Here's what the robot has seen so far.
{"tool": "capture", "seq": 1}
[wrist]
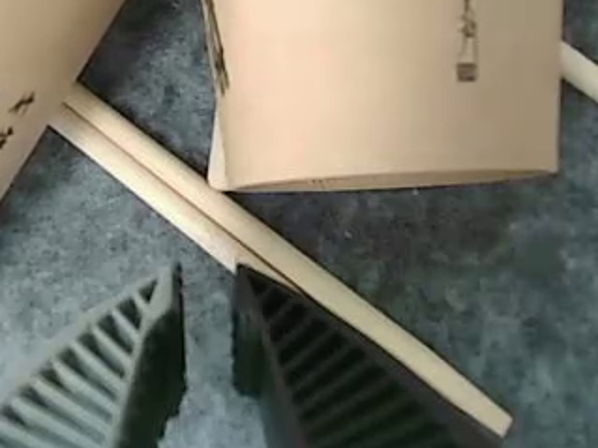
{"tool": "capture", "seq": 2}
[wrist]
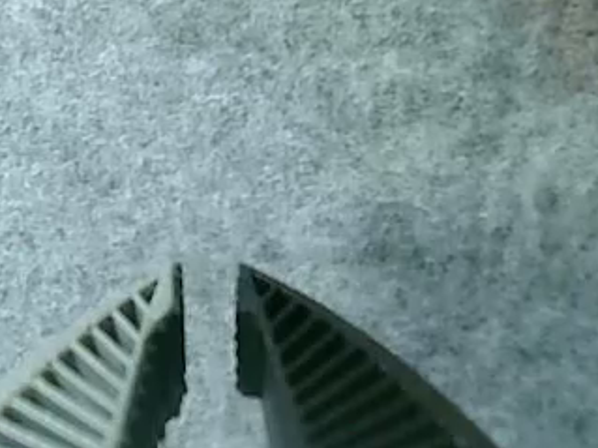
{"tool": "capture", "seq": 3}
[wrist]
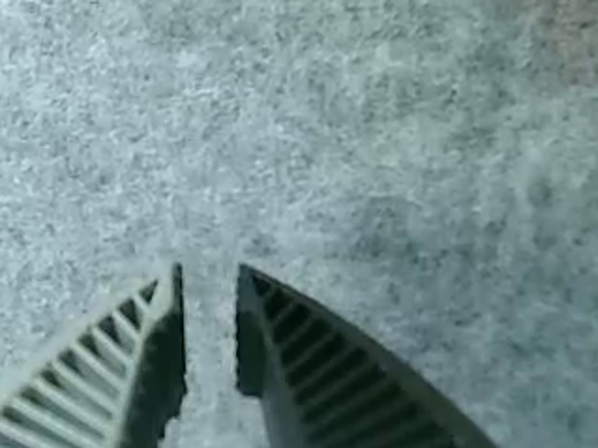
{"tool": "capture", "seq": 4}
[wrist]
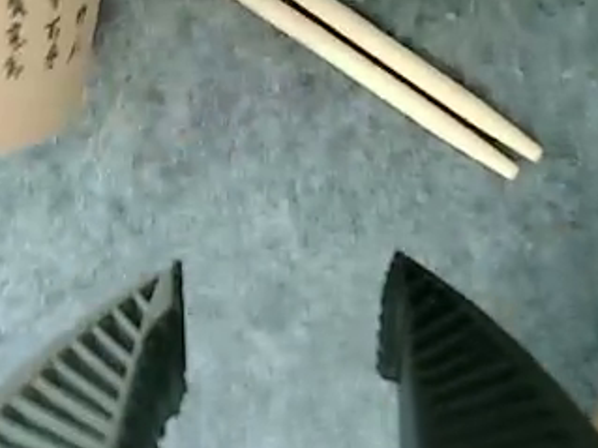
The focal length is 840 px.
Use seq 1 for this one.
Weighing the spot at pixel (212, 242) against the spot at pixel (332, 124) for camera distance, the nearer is the spot at pixel (332, 124).
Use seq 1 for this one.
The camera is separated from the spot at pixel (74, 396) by 0.101 m.
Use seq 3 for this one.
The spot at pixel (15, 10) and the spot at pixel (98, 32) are 0.024 m apart.
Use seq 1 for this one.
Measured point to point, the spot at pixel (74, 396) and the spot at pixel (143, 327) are 0.015 m apart.
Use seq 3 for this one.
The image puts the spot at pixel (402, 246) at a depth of 0.150 m.
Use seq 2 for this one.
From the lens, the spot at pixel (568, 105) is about 0.144 m away.
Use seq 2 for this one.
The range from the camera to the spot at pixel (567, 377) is 0.140 m.
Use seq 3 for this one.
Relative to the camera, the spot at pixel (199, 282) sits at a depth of 0.164 m.
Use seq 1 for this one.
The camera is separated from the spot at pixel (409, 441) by 0.097 m.
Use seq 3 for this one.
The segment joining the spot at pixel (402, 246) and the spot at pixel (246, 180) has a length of 0.033 m.
